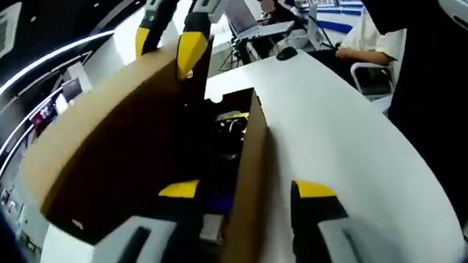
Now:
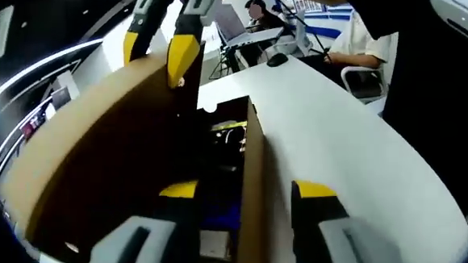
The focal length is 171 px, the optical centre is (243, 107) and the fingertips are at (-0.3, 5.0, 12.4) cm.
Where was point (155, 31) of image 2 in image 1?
[166, 26]
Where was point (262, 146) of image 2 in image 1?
[264, 137]
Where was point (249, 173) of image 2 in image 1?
[247, 160]
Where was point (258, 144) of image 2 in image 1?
[260, 135]
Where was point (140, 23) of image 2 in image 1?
[151, 20]
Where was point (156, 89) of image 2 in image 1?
[167, 80]
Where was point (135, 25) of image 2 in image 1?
[147, 21]
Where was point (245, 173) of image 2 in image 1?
[242, 163]
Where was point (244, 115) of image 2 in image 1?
[248, 107]
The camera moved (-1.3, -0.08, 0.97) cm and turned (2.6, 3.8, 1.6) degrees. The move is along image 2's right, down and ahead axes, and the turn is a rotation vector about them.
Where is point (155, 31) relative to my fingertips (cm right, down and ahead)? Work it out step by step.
In image 1: (166, 26)
Lens distortion: too large to triangulate
Estimated depth ≈ 16.4 cm
Right of the camera ≈ -10.2 cm
Down from the camera ≈ -8.8 cm
Offset = (right, down, depth) - fingertips = (-10.2, -8.8, 16.4) - (-0.3, 5.0, 12.4) = (-9.9, -13.8, 4.0) cm
Is that point where the fingertips would close? no
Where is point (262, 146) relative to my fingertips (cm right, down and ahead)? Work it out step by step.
In image 1: (264, 137)
Lens distortion: small
With the camera's turn undone = (264, 137) rotated by (-2.6, -3.8, -1.6) degrees = (254, 144)
Disparity in x = 254 - 262 = -8 px, too small to triangulate
Estimated depth ≈ 29.1 cm
Right of the camera ≈ 3.4 cm
Down from the camera ≈ 6.8 cm
Offset = (right, down, depth) - fingertips = (3.4, 6.8, 29.1) - (-0.3, 5.0, 12.4) = (3.7, 1.8, 16.7) cm
Is that point where the fingertips would close? no
